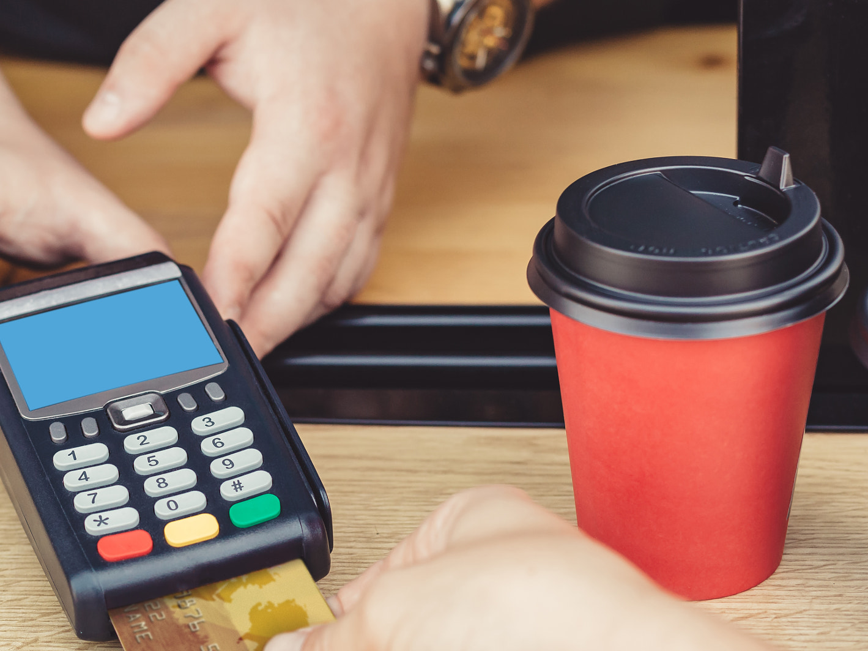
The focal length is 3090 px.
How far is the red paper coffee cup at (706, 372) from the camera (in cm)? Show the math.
Endpoints: (686, 157), (686, 599)
True size ≈ 11.6 cm
Size in the image = 599 - 157 = 442 px
Depth = focal length × true size / size in the image = 3090 × 11.6 / 442 = 81.1 cm
